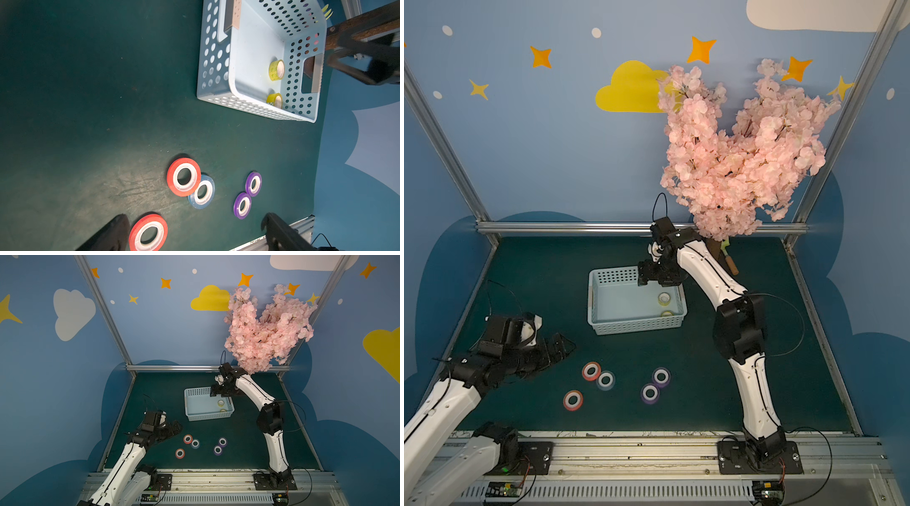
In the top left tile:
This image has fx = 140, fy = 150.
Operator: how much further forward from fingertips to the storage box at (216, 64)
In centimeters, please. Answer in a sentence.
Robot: In the gripper's forward direction, the gap from the tips to the storage box at (216, 64) measures 13.1 cm.
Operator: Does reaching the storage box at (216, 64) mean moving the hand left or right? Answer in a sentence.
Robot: With respect to the fingers, the storage box at (216, 64) is located on the right.
